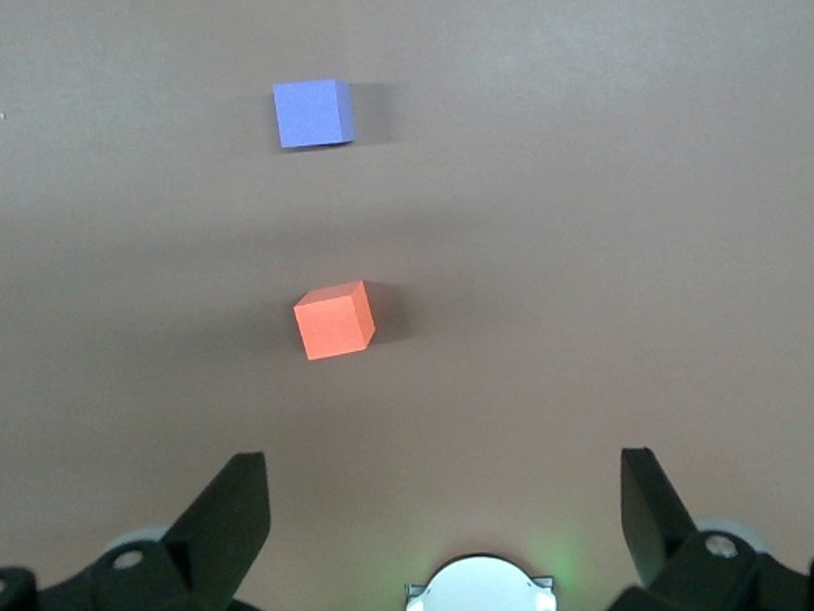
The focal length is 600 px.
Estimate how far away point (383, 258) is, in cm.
66.7
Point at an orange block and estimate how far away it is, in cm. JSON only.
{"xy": [334, 317], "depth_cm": 61.5}
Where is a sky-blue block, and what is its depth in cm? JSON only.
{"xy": [313, 107], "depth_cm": 57.0}
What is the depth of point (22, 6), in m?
0.613
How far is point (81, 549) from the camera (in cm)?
74.6
